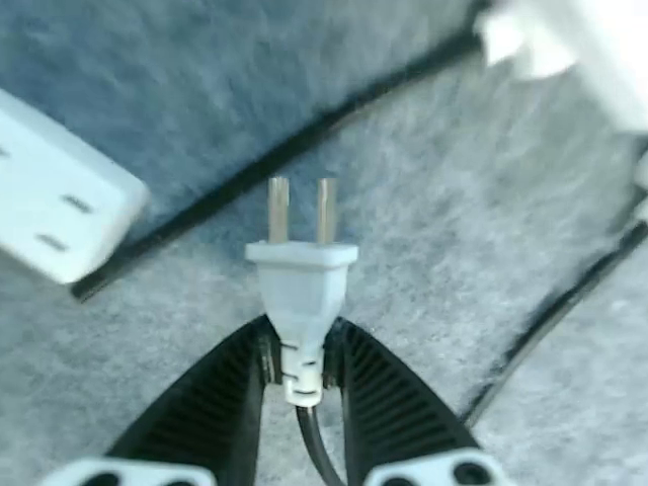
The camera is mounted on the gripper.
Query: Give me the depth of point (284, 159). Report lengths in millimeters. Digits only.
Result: 128
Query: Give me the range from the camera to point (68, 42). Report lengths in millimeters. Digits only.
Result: 118
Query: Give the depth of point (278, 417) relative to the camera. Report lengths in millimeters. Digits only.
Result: 149
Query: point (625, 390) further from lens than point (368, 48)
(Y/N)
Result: Y.
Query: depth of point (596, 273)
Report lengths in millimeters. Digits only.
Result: 141
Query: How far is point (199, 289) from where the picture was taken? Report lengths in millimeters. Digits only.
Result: 137
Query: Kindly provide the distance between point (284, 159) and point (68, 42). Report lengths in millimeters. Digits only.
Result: 62
